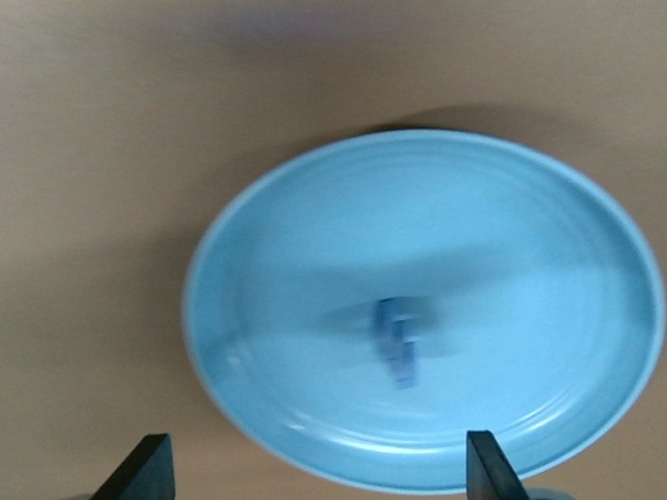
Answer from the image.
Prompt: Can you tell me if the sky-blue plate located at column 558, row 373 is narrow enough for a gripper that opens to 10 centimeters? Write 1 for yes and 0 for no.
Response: 0

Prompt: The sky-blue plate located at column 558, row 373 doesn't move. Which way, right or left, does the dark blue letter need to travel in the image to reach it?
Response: Right.

